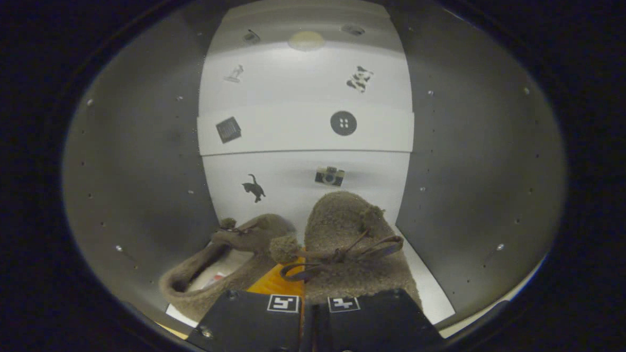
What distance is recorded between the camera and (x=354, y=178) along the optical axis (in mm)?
286

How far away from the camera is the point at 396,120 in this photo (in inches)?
10.03

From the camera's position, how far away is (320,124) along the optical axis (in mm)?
258

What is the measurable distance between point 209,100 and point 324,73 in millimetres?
208

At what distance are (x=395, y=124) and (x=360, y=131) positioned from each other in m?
0.067

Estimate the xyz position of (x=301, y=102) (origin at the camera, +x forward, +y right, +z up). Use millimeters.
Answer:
(248, -17, 135)

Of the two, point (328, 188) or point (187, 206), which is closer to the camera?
point (187, 206)

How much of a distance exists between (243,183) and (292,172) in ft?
0.304

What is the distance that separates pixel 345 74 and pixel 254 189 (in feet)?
0.917

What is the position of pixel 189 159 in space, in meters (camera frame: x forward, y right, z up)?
(0.215, -0.193, 0.032)

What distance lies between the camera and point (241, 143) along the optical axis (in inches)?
10.36

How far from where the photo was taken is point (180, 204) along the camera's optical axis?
0.189 m

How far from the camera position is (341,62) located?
0.228 meters

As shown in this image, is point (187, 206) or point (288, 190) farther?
point (288, 190)

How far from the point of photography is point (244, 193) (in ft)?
0.949

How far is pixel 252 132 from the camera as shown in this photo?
0.849ft
